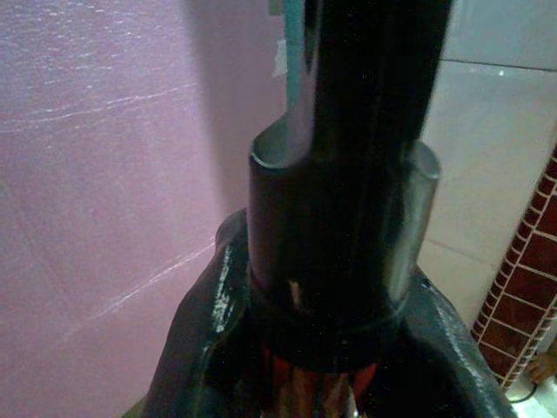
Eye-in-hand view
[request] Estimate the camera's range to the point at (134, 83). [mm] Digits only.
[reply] 249
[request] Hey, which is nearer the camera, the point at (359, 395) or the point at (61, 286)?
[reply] point at (359, 395)
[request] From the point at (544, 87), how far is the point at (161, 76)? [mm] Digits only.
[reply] 345
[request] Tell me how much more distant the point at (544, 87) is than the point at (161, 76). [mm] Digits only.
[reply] 66
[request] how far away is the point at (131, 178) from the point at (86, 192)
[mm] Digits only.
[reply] 34
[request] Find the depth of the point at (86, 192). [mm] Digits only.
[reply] 243
